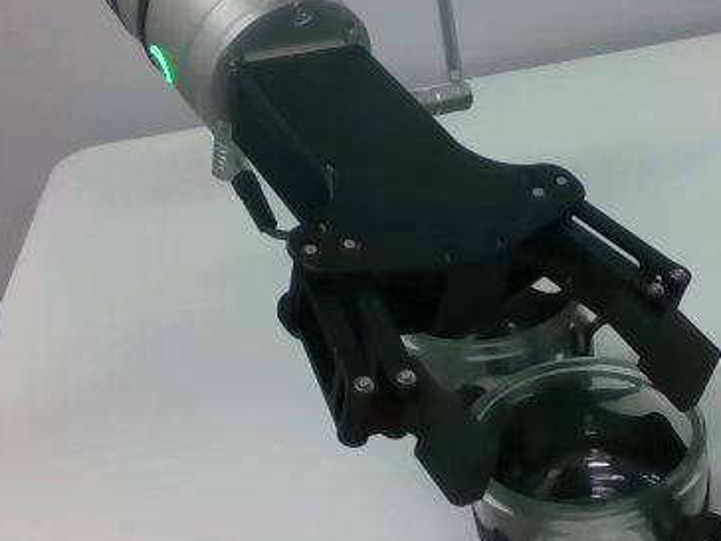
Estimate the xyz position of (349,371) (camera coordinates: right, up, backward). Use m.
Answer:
(-0.003, -0.025, -0.303)

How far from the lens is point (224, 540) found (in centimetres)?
42.7

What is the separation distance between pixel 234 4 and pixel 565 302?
0.162m

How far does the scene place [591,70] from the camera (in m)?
0.720

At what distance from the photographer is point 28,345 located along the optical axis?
56.6 cm

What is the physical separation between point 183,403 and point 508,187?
221mm

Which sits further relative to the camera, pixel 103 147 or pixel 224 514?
pixel 103 147

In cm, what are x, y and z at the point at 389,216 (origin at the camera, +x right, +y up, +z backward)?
(0.8, 1.4, -31.6)

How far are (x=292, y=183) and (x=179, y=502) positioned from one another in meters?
0.161

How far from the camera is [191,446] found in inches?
18.72

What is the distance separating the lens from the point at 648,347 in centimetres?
32.5

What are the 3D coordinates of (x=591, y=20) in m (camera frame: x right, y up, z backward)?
(0.146, 0.159, -0.751)

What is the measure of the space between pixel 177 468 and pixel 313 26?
187 mm

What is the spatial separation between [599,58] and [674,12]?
62mm

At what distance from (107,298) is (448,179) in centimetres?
30.2

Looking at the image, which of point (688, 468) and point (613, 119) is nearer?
point (688, 468)

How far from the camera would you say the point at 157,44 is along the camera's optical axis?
0.388m

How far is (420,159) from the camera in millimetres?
331

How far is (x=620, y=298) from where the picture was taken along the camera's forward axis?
0.326 metres

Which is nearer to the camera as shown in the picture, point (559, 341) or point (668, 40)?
point (559, 341)

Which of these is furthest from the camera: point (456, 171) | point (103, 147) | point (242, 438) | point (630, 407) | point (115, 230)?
point (103, 147)

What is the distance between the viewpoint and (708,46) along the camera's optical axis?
0.719 m

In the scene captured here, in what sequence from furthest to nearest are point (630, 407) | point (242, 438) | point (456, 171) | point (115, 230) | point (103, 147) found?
point (103, 147), point (115, 230), point (242, 438), point (630, 407), point (456, 171)
